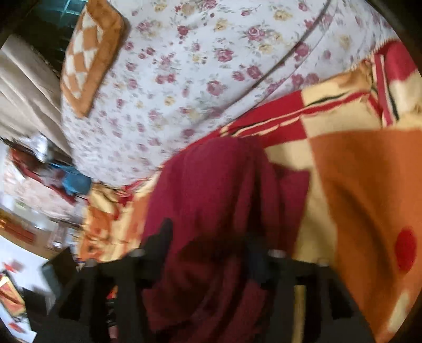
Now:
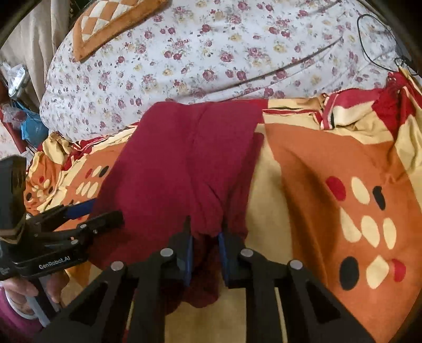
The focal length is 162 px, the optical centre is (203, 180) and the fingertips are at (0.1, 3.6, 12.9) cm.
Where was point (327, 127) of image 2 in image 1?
[390, 122]
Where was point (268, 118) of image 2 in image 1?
[310, 125]
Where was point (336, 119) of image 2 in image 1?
[399, 104]
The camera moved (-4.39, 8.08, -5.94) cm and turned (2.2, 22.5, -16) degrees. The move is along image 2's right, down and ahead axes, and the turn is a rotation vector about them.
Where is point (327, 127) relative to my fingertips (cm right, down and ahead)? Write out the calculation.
In image 1: (390, 122)
Lens distortion: too large to triangulate
Depth by eye ≈ 19.6 cm
Right of the camera ≈ 20.0 cm
Down from the camera ≈ -8.5 cm
From the fingertips = (right, down, depth) - fingertips = (20.0, -8.5, 19.6) - (0.1, 3.6, 12.9) = (19.9, -12.1, 6.7) cm
Between the fingers? no
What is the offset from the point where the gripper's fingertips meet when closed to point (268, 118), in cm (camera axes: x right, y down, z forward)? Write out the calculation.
In image 1: (310, 125)
Lens distortion: too large to triangulate
Depth by eye ≈ 26.0 cm
Right of the camera ≈ 11.6 cm
Down from the camera ≈ -11.2 cm
From the fingertips = (right, down, depth) - fingertips = (11.6, -11.2, 26.0) - (0.1, 3.6, 12.9) = (11.5, -14.8, 13.1) cm
Between the fingers? no
